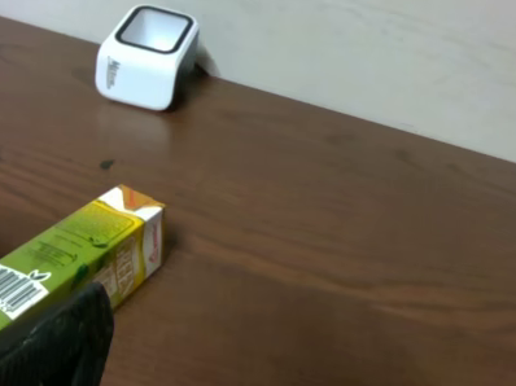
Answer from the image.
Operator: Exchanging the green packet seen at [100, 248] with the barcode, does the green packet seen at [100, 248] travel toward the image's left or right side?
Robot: left
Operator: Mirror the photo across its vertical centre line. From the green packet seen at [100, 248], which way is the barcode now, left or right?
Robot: right
